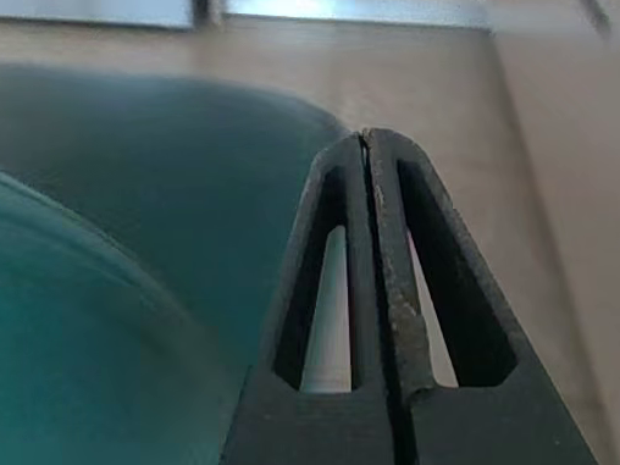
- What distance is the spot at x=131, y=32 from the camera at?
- 2.01 m
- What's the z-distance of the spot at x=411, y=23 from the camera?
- 2.04 m
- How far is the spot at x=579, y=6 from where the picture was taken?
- 1.18 m
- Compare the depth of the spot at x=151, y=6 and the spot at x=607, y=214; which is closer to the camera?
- the spot at x=607, y=214
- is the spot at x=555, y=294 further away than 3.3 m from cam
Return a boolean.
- false
